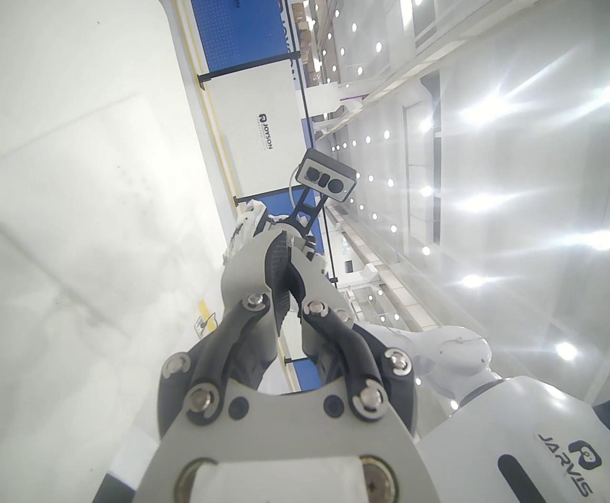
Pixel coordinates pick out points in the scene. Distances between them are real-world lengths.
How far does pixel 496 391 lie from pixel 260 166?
3.059 metres

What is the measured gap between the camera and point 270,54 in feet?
7.978

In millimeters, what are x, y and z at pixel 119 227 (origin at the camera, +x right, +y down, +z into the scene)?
(-211, -29, 265)

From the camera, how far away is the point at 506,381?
34.0cm

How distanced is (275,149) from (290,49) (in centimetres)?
107.2

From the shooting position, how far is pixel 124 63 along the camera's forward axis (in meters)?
0.305

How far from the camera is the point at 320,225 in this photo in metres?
3.427

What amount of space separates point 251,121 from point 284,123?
40.1 cm

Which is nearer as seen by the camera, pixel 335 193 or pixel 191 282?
pixel 335 193

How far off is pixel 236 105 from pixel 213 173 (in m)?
0.846

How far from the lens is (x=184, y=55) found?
7.576 ft

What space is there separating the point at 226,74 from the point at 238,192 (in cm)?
135.7

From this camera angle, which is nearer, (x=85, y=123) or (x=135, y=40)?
(x=85, y=123)

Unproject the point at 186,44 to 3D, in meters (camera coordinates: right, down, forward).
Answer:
(-1.209, -2.286, 2.350)

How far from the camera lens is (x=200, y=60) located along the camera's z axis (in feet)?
8.062

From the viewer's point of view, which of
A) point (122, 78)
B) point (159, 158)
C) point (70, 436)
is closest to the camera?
point (70, 436)

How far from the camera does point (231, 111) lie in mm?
2690

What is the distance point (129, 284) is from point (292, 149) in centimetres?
293.3

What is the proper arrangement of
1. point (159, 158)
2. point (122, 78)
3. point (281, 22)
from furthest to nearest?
point (281, 22) > point (159, 158) > point (122, 78)

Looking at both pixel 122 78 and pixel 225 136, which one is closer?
pixel 122 78

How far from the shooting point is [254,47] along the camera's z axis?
2.406 meters

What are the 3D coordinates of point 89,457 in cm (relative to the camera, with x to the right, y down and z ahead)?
(-18.6, 18.5, 18.1)

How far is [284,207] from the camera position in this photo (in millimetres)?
3220
